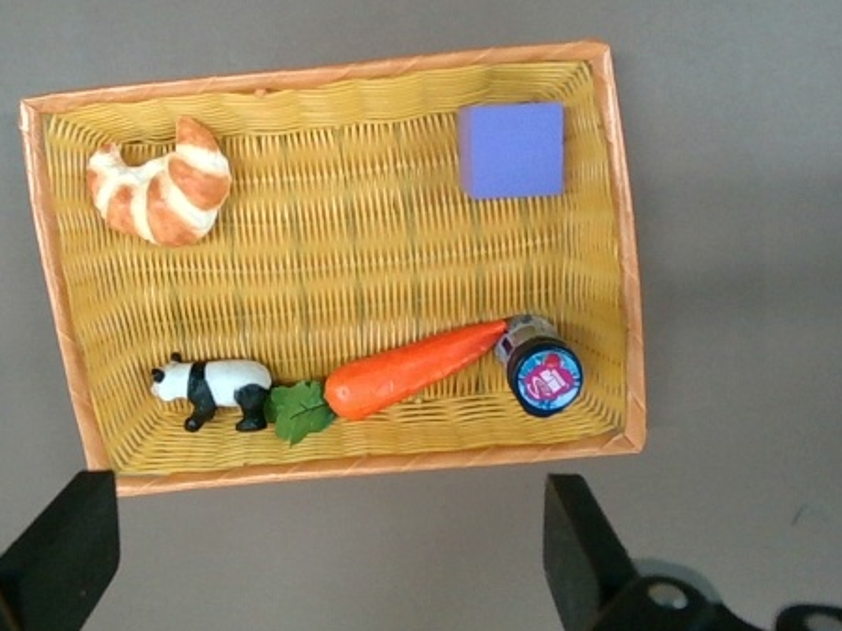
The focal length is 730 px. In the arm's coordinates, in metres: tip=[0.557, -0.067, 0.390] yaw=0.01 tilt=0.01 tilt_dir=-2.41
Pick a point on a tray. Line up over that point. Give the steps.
Tray: pixel (347, 251)
Going straight down, the gripper lands at: (368, 274)
Gap right in the picture ≈ -0.016 m
Gap up in the picture ≈ 0.018 m
Picture right, in the arm's axes = (cos(yaw), sin(yaw)) = (cos(0.01), sin(0.01)) = (1.000, 0.010)
Picture up, in the arm's axes = (-sin(yaw), cos(yaw)) = (-0.010, 1.000)
Move = gap right × picture right + gap up × picture up = -0.016 × (1.000, 0.010) + 0.018 × (-0.010, 1.000) = (-0.016, 0.018) m
Goal = tip + move = (0.557, -0.067) + (-0.016, 0.018) = (0.541, -0.049) m
Distance to move = √((-0.016)² + 0.018²) = 0.024 m
Lined up already (within 0.02 m)? 0.024 ≥ 0.02, so no
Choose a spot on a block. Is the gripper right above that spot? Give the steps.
Block: pixel (509, 141)
Going straight down, the gripper lands at: (368, 274)
Gap right in the picture ≈ 0.096 m
Gap up in the picture ≈ 0.096 m
Picture right, in the arm's axes = (cos(yaw), sin(yaw)) = (cos(0.01), sin(0.01)) = (1.000, 0.010)
Picture up, in the arm's axes = (-sin(yaw), cos(yaw)) = (-0.010, 1.000)
Move = gap right × picture right + gap up × picture up = 0.096 × (1.000, 0.010) + 0.096 × (-0.010, 1.000) = (0.095, 0.097) m
Goal = tip + move = (0.557, -0.067) + (0.095, 0.097) = (0.652, 0.030) m
Distance to move = √(0.095² + 0.097²) = 0.136 m
Lined up (within 0.02 m)? 0.136 ≥ 0.02, so no
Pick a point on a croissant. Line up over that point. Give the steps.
Croissant: pixel (165, 201)
Going straight down, the gripper lands at: (368, 274)
Gap right in the picture ≈ -0.136 m
Gap up in the picture ≈ 0.060 m
Picture right, in the arm's axes = (cos(yaw), sin(yaw)) = (cos(0.01), sin(0.01)) = (1.000, 0.010)
Picture up, in the arm's axes = (-sin(yaw), cos(yaw)) = (-0.010, 1.000)
Move = gap right × picture right + gap up × picture up = -0.136 × (1.000, 0.010) + 0.060 × (-0.010, 1.000) = (-0.137, 0.059) m
Goal = tip + move = (0.557, -0.067) + (-0.137, 0.059) = (0.420, -0.008) m
Distance to move = √((-0.137)² + 0.059²) = 0.149 m
Lined up already (within 0.02 m)? 0.149 ≥ 0.02, so no
